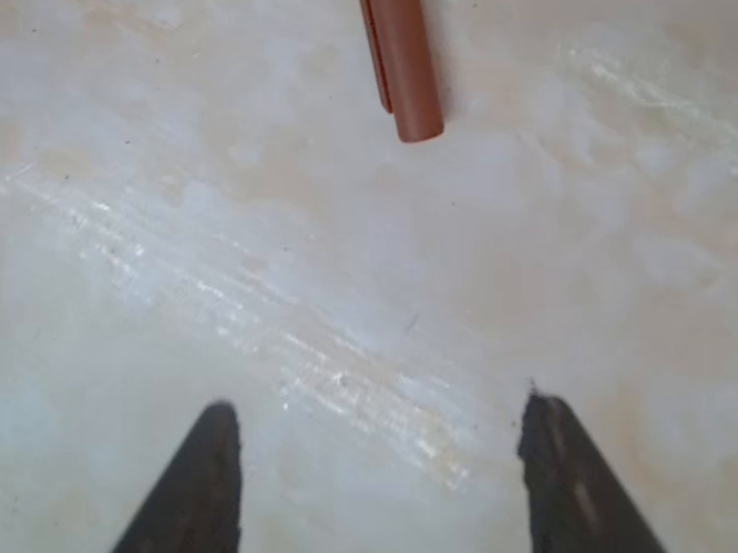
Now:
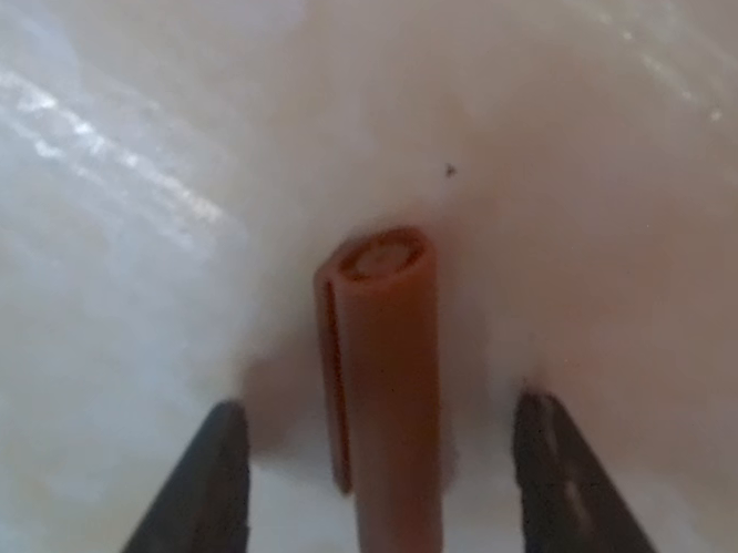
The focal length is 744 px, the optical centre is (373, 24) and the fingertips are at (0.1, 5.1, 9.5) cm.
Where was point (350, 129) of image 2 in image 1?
out of view
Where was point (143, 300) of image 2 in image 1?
[274, 22]
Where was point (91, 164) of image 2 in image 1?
out of view
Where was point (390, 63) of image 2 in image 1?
out of view
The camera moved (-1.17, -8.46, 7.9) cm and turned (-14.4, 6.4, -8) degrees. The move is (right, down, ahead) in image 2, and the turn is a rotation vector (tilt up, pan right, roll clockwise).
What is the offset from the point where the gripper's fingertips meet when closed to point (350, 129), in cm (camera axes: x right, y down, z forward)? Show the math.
Same point in image 1: out of view, so can't triangulate
Estimated depth ≈ 9.0 cm
Right of the camera = (x − centre x) × depth / focal length = (350 − 373) × 9.0 / 744 = -0.3 cm
Down from the camera = (y − centre y) × depth / focal length = (129 − 24) × 9.0 / 744 = 1.3 cm
Offset = (right, down, depth) − fingertips = (-0.3, 1.3, 9.0) − (0.1, 5.1, 9.5) = (-0.4, -3.8, -0.5) cm
Between the fingers? no
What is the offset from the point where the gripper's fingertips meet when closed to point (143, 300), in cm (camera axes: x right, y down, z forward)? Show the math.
Same point in image 1: (274, 22)
Lens distortion: small
Corrected for the turn = (274, 22) rotated by (14.4, -6.4, 8) degrees = (197, -192)
Disparity in y = -192 − 300 = -492 px
Pixels from centre = -192 − 24 = -216 px
Depth = (focal length × move down − pixels from centre × move ahead) / disparity = (744 × (-8.46) − (-216) × 7.9) / (-492) = (-6294.24 − (-1706.4)) / (-492) = -4587.84 / (-492) = 9.3 cm
Right of the camera ≈ -2.9 cm
Down from the camera ≈ 3.2 cm
Offset = (right, down, depth) − fingertips = (-2.9, 3.2, 9.3) − (0.1, 5.1, 9.5) = (-3.0, -1.9, -0.2) cm
Between the fingers? maybe
